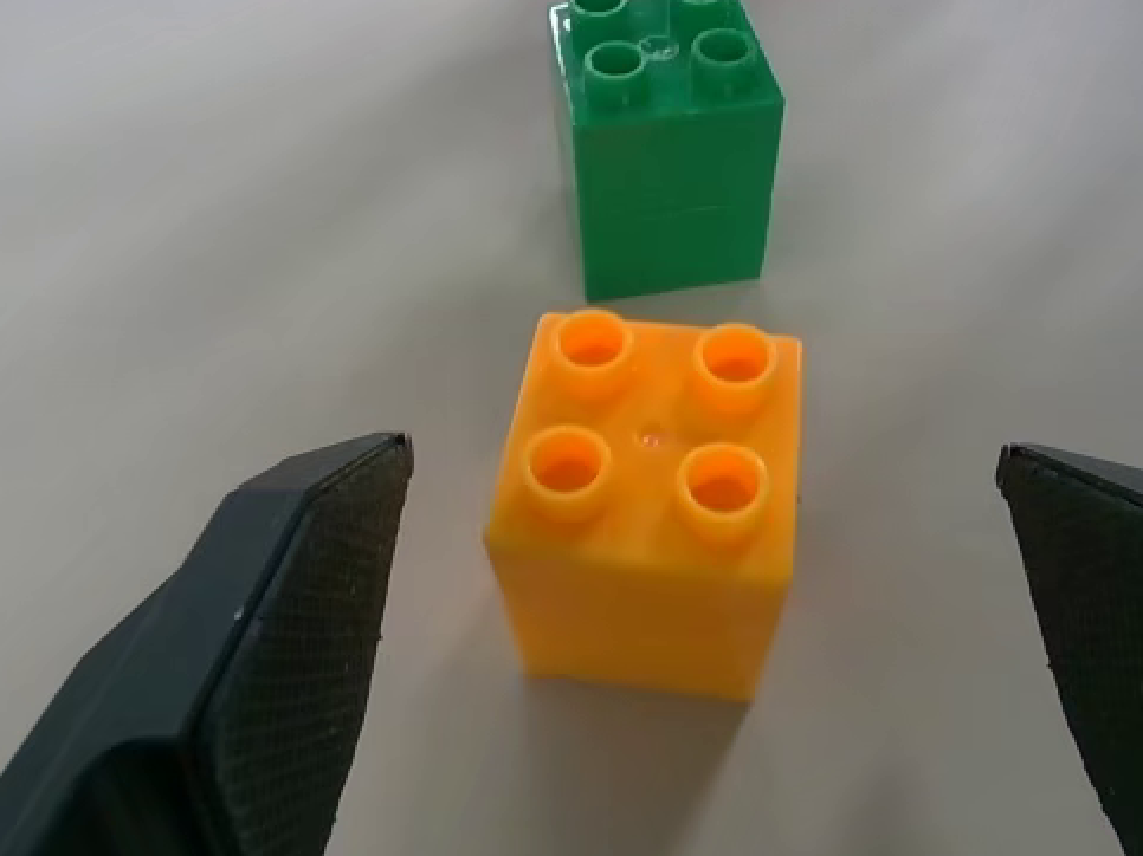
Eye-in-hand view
Measure the width of the orange cube at <637, 540> from the image.
A) 15 mm
B) 33 mm
C) 7 mm
B
For this image, determine the depth of the orange cube at <637, 540>.
A) 60 mm
B) 100 mm
C) 36 mm
B
